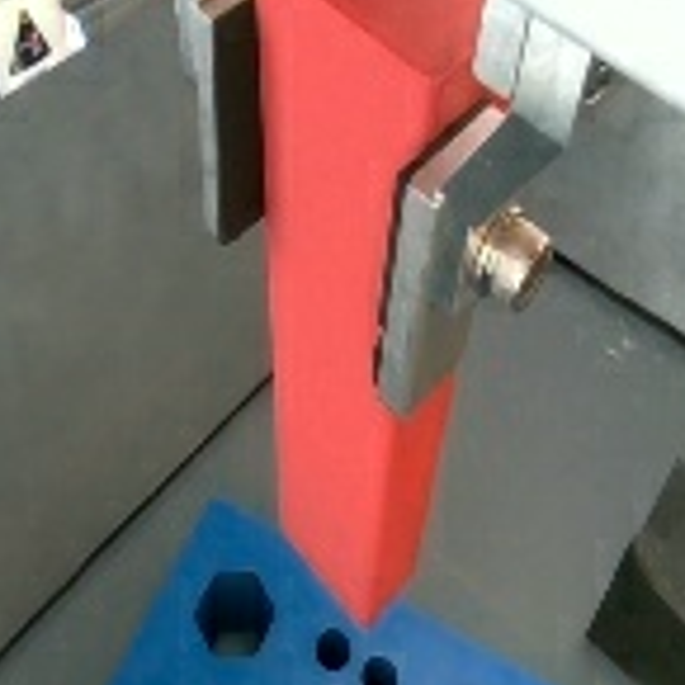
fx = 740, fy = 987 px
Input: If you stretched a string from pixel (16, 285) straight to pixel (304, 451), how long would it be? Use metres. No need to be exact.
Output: 0.30 metres
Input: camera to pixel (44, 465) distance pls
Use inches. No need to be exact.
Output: 17 inches
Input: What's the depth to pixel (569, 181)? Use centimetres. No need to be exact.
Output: 64 centimetres
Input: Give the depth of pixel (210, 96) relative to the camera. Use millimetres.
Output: 142 millimetres
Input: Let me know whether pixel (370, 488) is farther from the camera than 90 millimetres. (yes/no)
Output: yes
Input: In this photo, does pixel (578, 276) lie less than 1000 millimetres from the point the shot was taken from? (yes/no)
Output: yes
